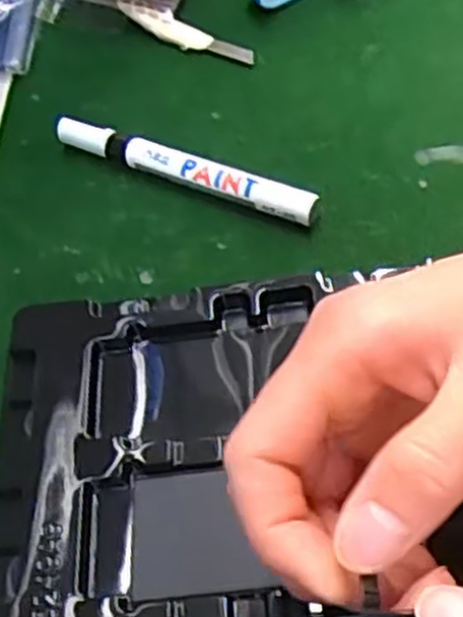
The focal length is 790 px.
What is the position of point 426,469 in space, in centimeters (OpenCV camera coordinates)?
(4.4, 3.6, 17.6)

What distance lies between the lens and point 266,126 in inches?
16.31

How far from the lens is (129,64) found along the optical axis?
0.446m

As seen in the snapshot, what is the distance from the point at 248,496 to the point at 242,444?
0.043ft

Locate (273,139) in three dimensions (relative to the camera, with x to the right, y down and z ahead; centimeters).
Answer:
(2.2, -8.6, 40.8)

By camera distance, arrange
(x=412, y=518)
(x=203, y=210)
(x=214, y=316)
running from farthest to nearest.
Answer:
(x=203, y=210)
(x=214, y=316)
(x=412, y=518)

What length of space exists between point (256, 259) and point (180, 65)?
140mm

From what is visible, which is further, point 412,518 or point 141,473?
point 141,473

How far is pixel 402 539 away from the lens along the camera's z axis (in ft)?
0.587

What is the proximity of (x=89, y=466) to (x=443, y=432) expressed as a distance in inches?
6.84

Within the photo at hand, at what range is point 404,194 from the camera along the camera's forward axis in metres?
0.378

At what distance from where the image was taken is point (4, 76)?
1.476 ft

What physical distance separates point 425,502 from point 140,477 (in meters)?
0.155

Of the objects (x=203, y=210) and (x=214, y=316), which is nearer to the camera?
(x=214, y=316)

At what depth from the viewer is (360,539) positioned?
0.180 meters

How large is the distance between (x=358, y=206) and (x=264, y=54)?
12.1 centimetres

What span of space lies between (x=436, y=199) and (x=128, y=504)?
199mm

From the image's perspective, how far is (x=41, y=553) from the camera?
0.980ft

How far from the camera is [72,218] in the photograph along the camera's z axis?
0.397 m

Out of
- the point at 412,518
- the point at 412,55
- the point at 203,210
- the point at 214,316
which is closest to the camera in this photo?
the point at 412,518

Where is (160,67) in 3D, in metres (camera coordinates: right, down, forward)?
(-0.038, -0.132, 0.446)

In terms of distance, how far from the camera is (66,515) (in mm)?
304

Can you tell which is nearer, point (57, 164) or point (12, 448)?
point (12, 448)
